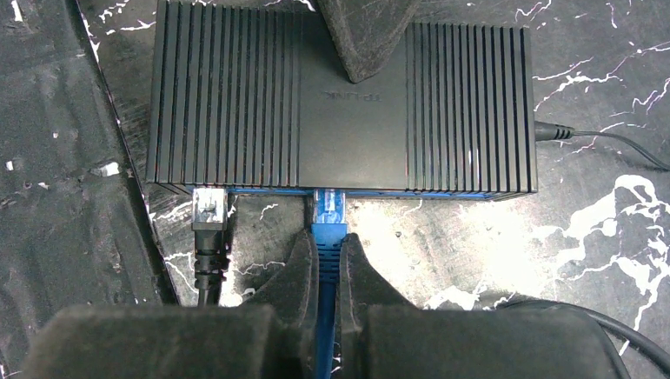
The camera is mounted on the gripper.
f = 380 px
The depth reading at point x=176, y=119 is 13 cm.
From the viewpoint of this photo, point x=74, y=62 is 15 cm away.
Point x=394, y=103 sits 13 cm from the camera.
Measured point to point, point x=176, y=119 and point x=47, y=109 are 7 cm apart.
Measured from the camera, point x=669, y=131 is 18 cm away.
